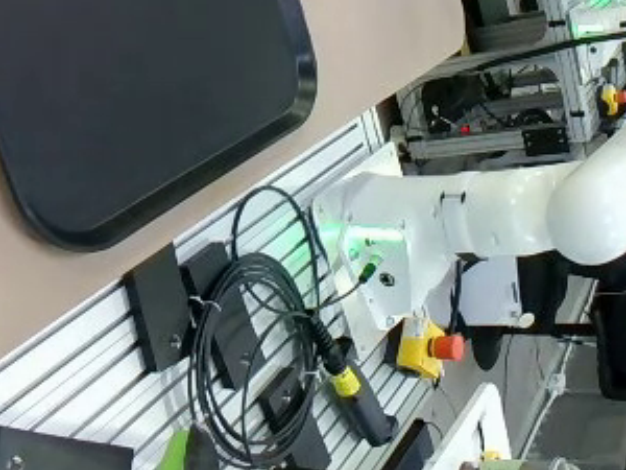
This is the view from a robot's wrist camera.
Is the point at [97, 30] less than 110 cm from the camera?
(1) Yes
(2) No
(1)
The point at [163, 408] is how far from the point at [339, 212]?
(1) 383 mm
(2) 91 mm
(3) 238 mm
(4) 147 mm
(1)
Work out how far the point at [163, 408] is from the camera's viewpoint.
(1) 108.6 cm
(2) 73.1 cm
(2)
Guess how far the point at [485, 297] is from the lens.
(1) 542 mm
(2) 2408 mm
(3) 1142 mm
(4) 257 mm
(2)
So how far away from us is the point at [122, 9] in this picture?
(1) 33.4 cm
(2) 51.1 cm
(2)
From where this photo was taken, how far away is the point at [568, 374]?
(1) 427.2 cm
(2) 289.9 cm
(1)
